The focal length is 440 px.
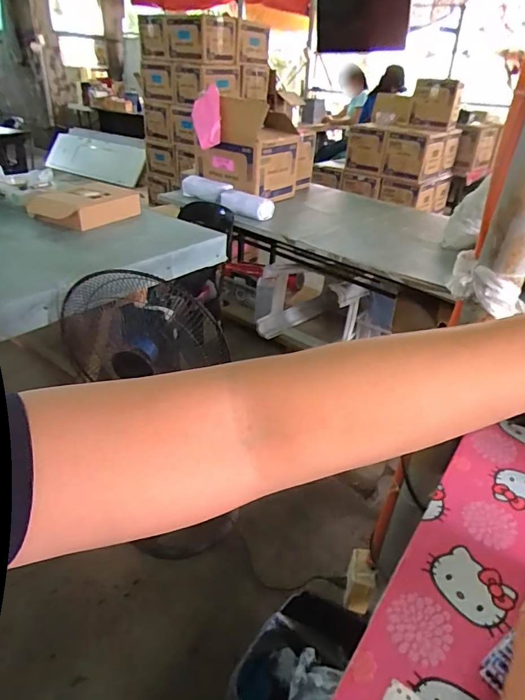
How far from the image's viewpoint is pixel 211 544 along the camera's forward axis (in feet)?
4.498

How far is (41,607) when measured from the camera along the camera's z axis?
119.8 centimetres

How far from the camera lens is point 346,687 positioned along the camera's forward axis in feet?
1.283

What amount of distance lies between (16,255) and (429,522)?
3.945 feet

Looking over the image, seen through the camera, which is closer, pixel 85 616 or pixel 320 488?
pixel 85 616

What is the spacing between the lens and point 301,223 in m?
1.922

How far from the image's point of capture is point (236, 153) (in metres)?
2.026

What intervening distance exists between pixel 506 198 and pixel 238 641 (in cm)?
116.4

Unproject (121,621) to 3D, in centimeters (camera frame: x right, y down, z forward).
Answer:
(-38.1, 73.2, 118.6)

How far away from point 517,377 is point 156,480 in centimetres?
19.0

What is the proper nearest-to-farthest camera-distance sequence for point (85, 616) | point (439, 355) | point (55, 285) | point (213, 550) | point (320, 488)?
1. point (439, 355)
2. point (55, 285)
3. point (85, 616)
4. point (213, 550)
5. point (320, 488)

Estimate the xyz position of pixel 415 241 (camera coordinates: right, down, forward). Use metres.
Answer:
(0.643, -0.454, 1.845)

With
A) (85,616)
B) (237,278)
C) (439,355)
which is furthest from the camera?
(237,278)

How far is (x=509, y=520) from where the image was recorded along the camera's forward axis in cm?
54.8

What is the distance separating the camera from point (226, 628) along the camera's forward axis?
1157 mm

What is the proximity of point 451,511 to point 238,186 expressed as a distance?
6.024ft

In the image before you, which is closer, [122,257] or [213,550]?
[122,257]

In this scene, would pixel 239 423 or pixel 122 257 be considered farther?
pixel 122 257

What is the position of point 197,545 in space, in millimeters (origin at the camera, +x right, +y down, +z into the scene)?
(-201, 609, 1370)

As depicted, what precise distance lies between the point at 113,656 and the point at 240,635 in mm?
324

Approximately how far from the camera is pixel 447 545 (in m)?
0.514

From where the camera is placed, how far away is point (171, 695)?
1.040 metres

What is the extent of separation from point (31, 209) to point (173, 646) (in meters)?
1.330
